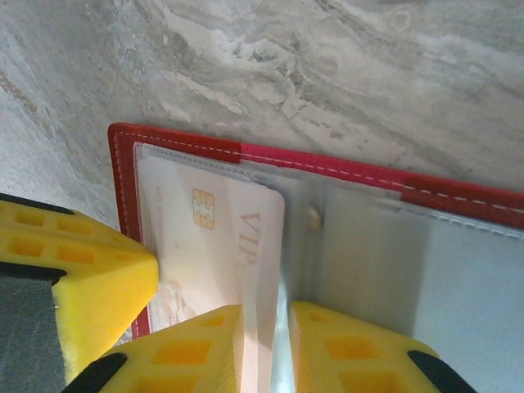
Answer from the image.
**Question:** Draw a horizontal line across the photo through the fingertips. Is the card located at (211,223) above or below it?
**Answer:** Above.

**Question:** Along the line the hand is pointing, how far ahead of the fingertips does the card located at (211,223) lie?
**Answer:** 1.8 centimetres.

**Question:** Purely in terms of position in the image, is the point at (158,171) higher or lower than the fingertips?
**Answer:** Higher.

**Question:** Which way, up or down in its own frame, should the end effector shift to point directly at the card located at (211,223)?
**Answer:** Up.

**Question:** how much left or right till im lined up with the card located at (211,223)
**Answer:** Left 1.7 centimetres.

